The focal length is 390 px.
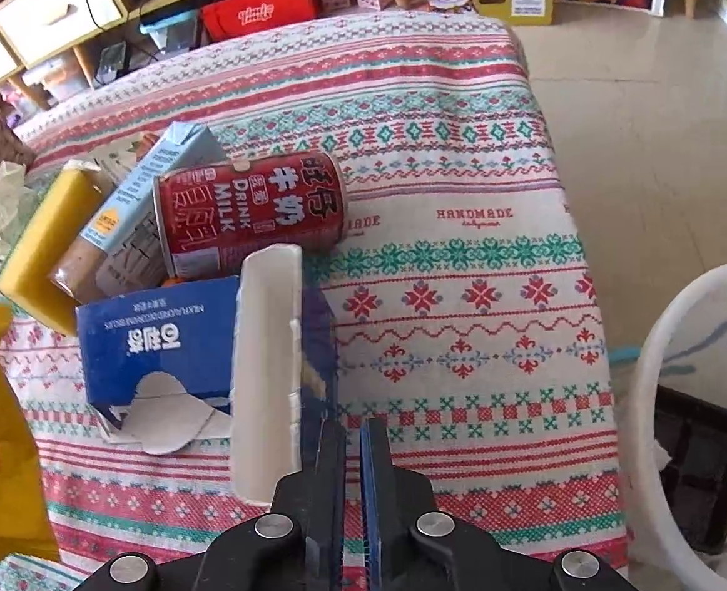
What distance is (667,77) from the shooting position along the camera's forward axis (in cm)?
73.5

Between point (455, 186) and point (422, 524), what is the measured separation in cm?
19.8

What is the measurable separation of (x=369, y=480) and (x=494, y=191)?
0.617 ft

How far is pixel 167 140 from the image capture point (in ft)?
0.75

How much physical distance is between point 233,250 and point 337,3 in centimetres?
107.5

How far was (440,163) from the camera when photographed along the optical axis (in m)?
0.24

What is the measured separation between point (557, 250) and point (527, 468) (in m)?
0.11

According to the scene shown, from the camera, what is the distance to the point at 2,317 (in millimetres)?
135

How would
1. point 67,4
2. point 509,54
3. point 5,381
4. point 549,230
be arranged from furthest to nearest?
point 67,4 > point 509,54 > point 549,230 > point 5,381

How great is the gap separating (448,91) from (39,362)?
35.7 cm

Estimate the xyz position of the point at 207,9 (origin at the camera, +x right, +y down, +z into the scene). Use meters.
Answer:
(-0.407, -0.772, 0.861)

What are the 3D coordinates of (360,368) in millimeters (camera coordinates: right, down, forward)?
(-1, 33, 188)

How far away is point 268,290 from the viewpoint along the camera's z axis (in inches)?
5.72

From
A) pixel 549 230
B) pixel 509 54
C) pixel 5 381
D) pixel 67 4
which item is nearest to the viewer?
pixel 5 381

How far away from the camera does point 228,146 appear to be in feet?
0.95

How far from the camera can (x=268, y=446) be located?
0.397 feet

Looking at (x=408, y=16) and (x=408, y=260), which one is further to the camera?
(x=408, y=16)

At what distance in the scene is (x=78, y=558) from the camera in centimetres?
15.4

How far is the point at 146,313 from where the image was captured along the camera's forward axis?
0.17 metres

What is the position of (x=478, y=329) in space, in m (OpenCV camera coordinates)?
(0.054, 0.016, 0.189)

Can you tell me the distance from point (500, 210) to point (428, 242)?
0.05 meters

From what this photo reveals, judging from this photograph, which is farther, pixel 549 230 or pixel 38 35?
pixel 38 35

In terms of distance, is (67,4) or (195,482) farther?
(67,4)
